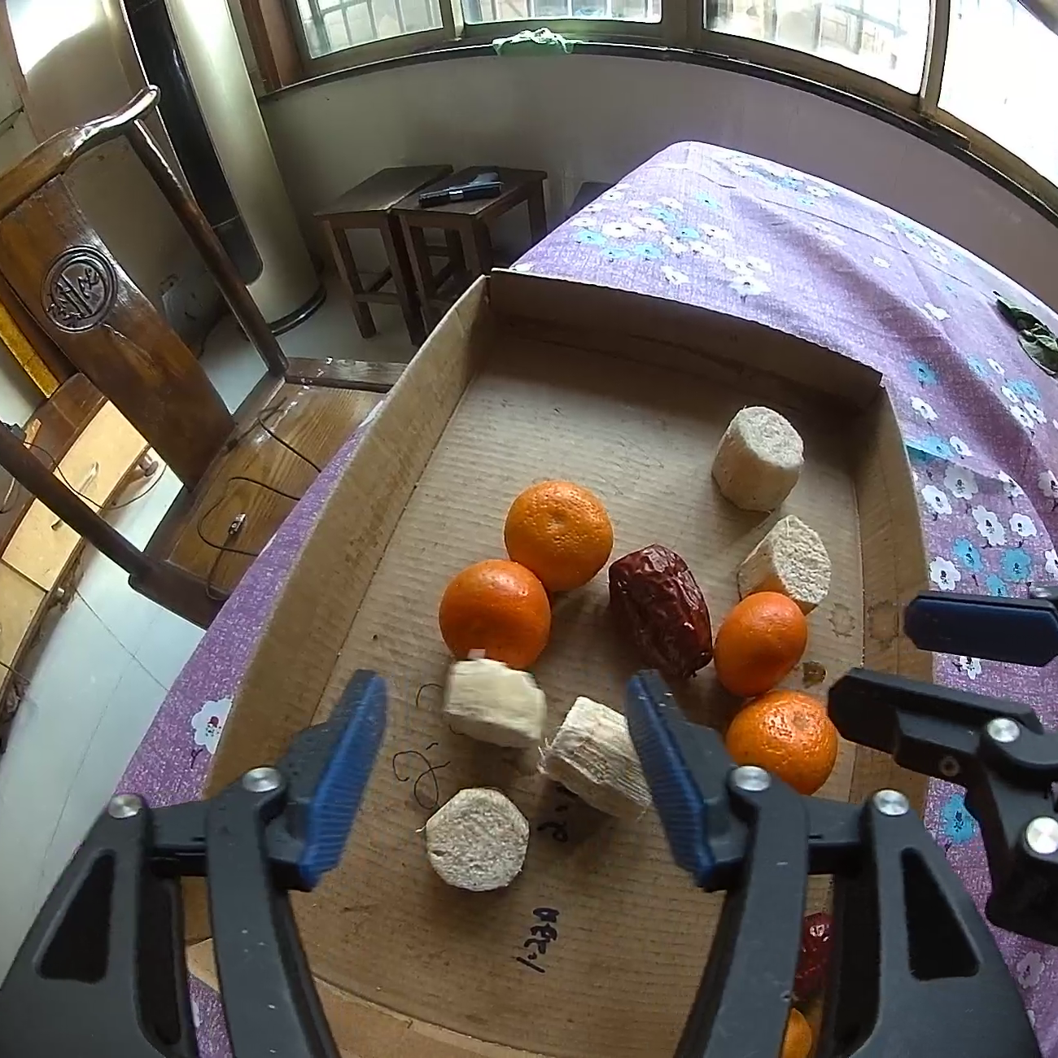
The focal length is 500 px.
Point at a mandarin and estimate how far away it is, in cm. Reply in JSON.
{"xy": [782, 741], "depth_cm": 11.8}
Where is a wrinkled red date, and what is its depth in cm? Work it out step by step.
Pixel: (660, 611)
Edge pixels: (620, 632), (704, 597)
Apparent span = sqrt((704 - 620)^2 + (632 - 597)^2) = 91 px
Real span: about 2.9 cm
Distance from the camera = focal length * real span / apparent span = 500 * 2.9 / 91 = 15.9 cm
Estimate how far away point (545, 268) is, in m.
0.28
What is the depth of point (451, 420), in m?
0.21
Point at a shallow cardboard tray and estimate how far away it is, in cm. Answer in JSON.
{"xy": [680, 322], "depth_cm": 20.5}
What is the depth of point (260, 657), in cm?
13.2
